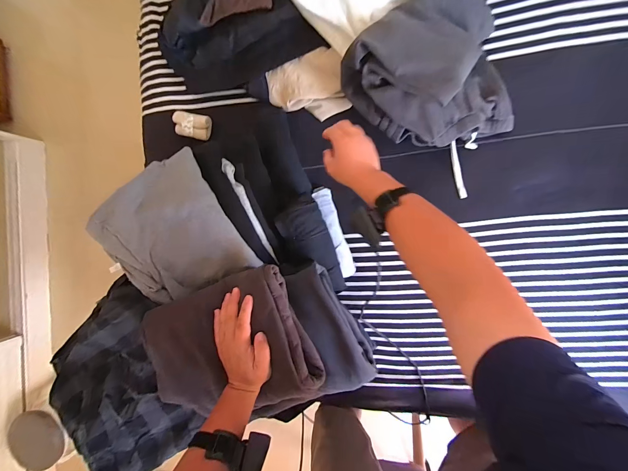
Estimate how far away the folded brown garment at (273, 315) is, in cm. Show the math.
Opposite edges: (157, 393), (308, 335)
True span ≈ 28.2 cm
Span in the image = √((308 - 157)² + (393 - 335)²) = 162 px
Focal length ≈ 280 px
Distance from the camera = focal length · true span / span in the image = 280 · 28.2 / 162 = 48.7 cm
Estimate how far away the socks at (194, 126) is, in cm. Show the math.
Opposite edges: (171, 118), (212, 126)
True span ≈ 10.5 cm
Span in the image = √((212 - 171)² + (126 - 118)²) = 42 px
Distance from the camera = focal length · true span / span in the image = 280 · 10.5 / 42 = 70.0 cm
